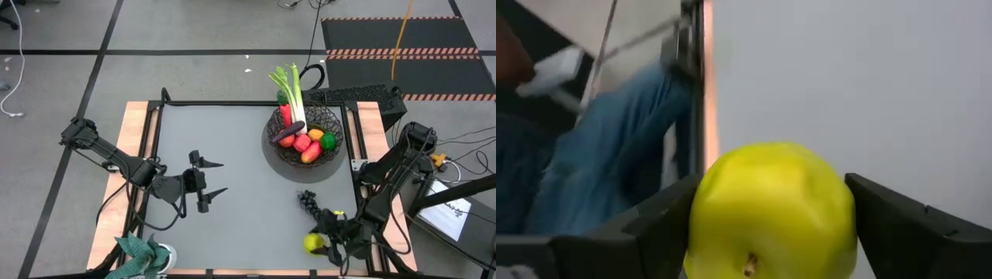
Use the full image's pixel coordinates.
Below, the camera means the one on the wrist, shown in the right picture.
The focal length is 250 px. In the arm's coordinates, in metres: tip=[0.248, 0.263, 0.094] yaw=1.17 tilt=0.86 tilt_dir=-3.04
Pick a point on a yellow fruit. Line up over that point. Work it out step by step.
Yellow fruit: at (772, 205)
Spot straight below the gripper: (769, 183)
Gap right in the picture: about 0.012 m
Gap up in the picture: about -0.013 m
Picture right, in the arm's axes = (cos(yaw), sin(yaw)) = (cos(1.17), sin(1.17)) = (0.390, 0.921)
Picture up, in the arm's axes = (-sin(yaw), cos(yaw)) = (-0.921, 0.390)
Move = gap right * picture right + gap up * picture up = 0.012 * (0.390, 0.921) + (-0.013) * (-0.921, 0.390) = (0.017, 0.006) m
Target = tip + move = (0.248, 0.263) + (0.017, 0.006) = (0.265, 0.269) m
Length of the move = sqrt(0.017^2 + 0.006^2) = 0.018 m
Lined up to begin with (within 0.02 m)? 0.018 < 0.02, so yes
